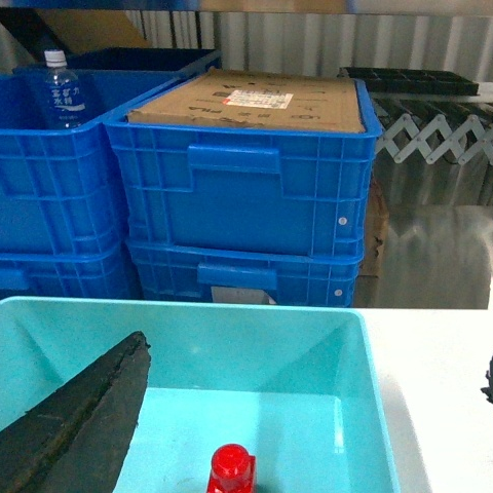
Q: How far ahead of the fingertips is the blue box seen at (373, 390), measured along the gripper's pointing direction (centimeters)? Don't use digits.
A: twelve centimetres
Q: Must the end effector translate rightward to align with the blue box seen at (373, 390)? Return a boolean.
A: true
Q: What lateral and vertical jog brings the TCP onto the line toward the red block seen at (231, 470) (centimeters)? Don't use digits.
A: four centimetres left, nineteen centimetres down
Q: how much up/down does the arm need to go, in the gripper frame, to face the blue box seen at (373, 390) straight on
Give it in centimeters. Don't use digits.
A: fifteen centimetres down
